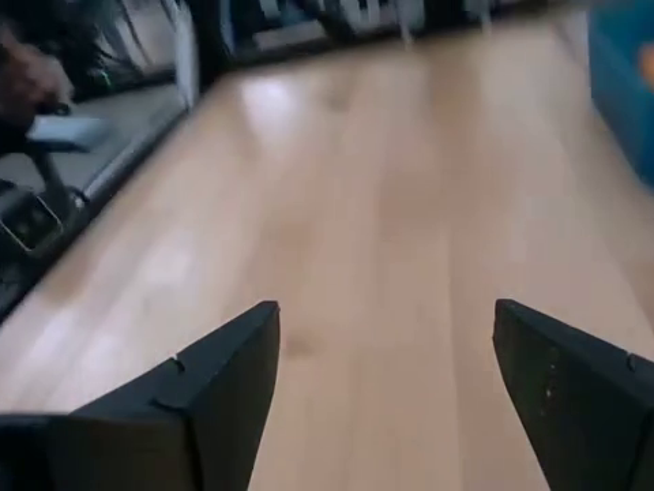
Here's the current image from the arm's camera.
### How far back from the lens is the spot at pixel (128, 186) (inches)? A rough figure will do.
19 inches

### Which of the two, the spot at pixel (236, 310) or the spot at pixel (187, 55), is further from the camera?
the spot at pixel (187, 55)

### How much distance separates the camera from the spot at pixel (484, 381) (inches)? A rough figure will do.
8 inches

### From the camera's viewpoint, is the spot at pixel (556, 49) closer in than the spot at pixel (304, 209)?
no

